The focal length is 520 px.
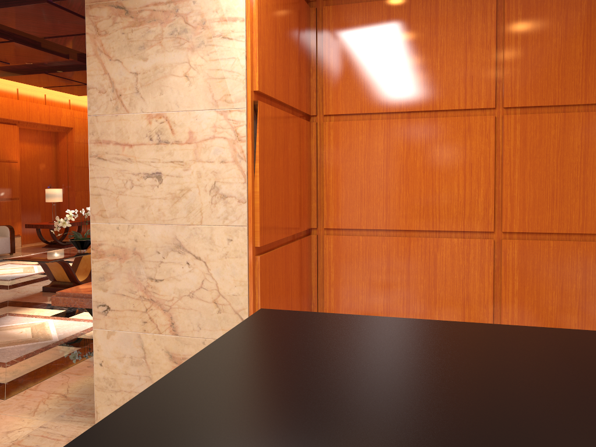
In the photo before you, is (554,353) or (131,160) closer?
(554,353)

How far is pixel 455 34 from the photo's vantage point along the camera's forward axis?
3364 mm

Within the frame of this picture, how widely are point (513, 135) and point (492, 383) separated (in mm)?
2885

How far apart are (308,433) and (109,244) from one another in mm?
2506

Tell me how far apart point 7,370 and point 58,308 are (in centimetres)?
198

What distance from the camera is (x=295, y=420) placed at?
613 millimetres

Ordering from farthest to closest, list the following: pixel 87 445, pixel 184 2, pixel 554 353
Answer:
pixel 184 2 > pixel 554 353 > pixel 87 445

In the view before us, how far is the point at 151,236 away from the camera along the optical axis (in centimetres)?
278

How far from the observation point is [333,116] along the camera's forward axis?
11.9 ft

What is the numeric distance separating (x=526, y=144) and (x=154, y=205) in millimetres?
2310

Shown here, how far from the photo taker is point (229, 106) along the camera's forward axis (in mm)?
2621

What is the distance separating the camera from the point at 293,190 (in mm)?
3247

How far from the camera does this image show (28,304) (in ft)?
19.8

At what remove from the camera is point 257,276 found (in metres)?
2.67

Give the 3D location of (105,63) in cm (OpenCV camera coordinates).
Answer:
(-105, -76, 281)

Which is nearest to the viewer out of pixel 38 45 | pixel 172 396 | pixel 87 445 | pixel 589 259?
pixel 87 445

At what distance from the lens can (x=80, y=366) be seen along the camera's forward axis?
157 inches

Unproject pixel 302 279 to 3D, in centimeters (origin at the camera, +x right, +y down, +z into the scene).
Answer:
(3, 51, 346)

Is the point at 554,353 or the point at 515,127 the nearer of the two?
the point at 554,353

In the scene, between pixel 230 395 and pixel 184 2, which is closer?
pixel 230 395

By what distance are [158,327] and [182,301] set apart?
0.21m

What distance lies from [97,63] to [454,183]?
2297 mm

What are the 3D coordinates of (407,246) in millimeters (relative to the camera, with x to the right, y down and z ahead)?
(743, 297, 3510)
